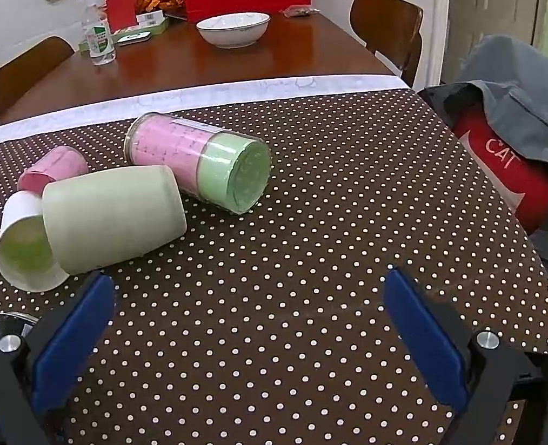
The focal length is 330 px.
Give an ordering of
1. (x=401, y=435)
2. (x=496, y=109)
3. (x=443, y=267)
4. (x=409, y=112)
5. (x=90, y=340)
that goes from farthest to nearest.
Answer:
(x=496, y=109)
(x=409, y=112)
(x=443, y=267)
(x=401, y=435)
(x=90, y=340)

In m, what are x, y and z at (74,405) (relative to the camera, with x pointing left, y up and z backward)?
(0.135, -0.136, -0.178)

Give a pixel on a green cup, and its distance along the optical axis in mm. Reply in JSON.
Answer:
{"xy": [112, 218], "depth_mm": 227}

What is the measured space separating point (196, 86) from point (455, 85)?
473mm

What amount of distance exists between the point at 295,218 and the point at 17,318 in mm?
235

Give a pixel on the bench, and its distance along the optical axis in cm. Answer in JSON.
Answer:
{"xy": [301, 256], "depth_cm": 26.7}

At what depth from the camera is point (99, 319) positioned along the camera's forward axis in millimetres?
96

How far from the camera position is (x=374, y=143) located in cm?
37.2

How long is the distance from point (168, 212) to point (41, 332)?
18.0 cm

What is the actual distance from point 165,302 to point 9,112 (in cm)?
67.4

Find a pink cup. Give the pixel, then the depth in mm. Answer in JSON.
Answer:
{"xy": [53, 169], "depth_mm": 272}

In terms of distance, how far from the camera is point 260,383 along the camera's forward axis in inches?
7.80

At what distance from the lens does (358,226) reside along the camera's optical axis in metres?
0.284

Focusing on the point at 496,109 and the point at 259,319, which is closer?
the point at 259,319

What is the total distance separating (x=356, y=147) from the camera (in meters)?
0.371

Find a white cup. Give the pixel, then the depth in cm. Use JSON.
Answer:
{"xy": [23, 245], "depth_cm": 22.2}

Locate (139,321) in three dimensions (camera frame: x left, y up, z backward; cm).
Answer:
(9.9, -7.7, -23.0)

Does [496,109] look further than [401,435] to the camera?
Yes

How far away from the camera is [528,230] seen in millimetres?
474

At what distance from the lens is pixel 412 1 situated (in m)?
1.084

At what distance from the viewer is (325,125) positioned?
40.6cm
